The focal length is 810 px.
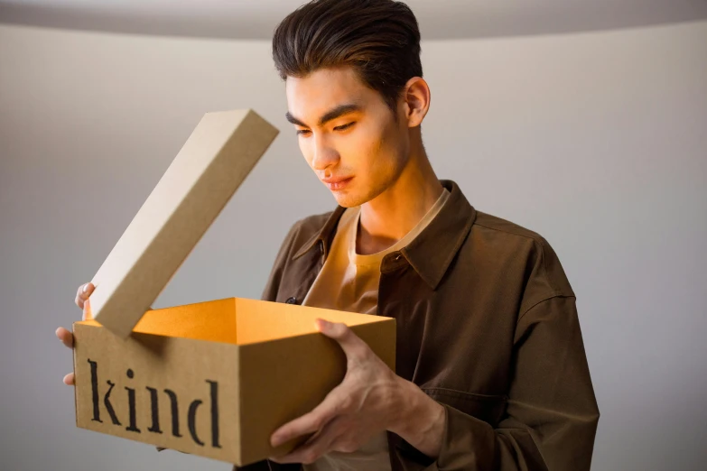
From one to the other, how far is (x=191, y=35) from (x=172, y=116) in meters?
0.24

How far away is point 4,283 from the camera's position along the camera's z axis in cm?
219

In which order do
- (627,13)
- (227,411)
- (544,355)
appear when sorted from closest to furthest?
1. (227,411)
2. (544,355)
3. (627,13)

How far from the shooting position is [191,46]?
91.4 inches

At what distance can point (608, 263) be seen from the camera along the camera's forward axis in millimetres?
2139

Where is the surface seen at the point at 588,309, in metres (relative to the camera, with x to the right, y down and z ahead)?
(0.63, 0.20, 2.15)

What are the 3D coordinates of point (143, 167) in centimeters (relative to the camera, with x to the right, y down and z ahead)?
(-60, -20, 231)

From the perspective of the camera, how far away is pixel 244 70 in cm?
234

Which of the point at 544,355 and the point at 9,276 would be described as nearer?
the point at 544,355

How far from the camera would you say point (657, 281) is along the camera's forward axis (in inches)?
82.0

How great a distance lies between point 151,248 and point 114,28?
1544 mm

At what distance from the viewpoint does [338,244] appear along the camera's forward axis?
136 centimetres

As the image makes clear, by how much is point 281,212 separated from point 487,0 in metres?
0.83

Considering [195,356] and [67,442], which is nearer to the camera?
[195,356]

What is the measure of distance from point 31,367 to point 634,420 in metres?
1.63

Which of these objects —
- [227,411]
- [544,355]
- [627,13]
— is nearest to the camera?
[227,411]

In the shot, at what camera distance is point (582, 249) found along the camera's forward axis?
2.16m

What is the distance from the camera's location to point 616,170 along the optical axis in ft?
6.97

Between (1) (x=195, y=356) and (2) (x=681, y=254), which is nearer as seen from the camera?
(1) (x=195, y=356)

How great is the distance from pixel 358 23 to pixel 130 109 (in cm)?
129

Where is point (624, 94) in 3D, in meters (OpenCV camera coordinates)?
(0.71, -0.37, 2.11)

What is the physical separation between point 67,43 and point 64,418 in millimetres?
1043

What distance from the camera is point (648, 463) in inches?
82.8
